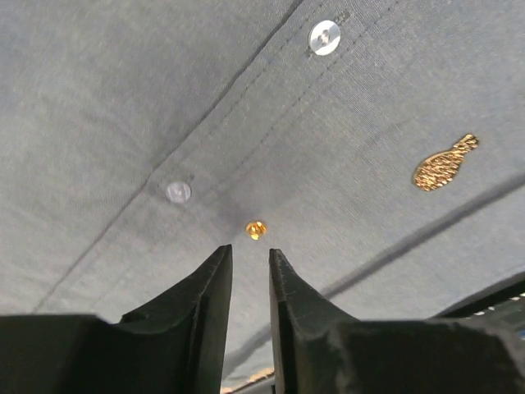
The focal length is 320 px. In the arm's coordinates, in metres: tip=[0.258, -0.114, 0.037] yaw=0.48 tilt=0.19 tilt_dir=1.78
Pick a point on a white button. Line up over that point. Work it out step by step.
White button: at (325, 34)
Spot straight below the gripper: (249, 219)
Error right in the picture ≈ 0.029 m
Error up in the picture ≈ 0.088 m
Picture right, in the arm's axes = (cos(yaw), sin(yaw)) = (cos(0.48), sin(0.48)) = (0.887, 0.462)
Picture up, in the arm's axes = (-sin(yaw), cos(yaw)) = (-0.462, 0.887)
Move = error right × picture right + error up × picture up = 0.029 × (0.887, 0.462) + 0.088 × (-0.462, 0.887) = (-0.015, 0.091) m
Goal = tip + move = (0.258, -0.114) + (-0.015, 0.091) = (0.243, -0.023) m
Distance to move = √((-0.015)² + 0.091²) = 0.092 m
Lined up before moving (within 0.02 m)? 0.092 ≥ 0.02, so no
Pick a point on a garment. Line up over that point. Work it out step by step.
Garment: at (132, 98)
Spot straight below the gripper: (249, 219)
Error right in the picture ≈ -0.044 m
Error up in the picture ≈ 0.066 m
Picture right, in the arm's axes = (cos(yaw), sin(yaw)) = (cos(0.48), sin(0.48)) = (0.887, 0.462)
Picture up, in the arm's axes = (-sin(yaw), cos(yaw)) = (-0.462, 0.887)
Move = error right × picture right + error up × picture up = -0.044 × (0.887, 0.462) + 0.066 × (-0.462, 0.887) = (-0.070, 0.038) m
Goal = tip + move = (0.258, -0.114) + (-0.070, 0.038) = (0.188, -0.076) m
Distance to move = √((-0.070)² + 0.038²) = 0.080 m
Lined up before moving (within 0.02 m)? 0.080 ≥ 0.02, so no
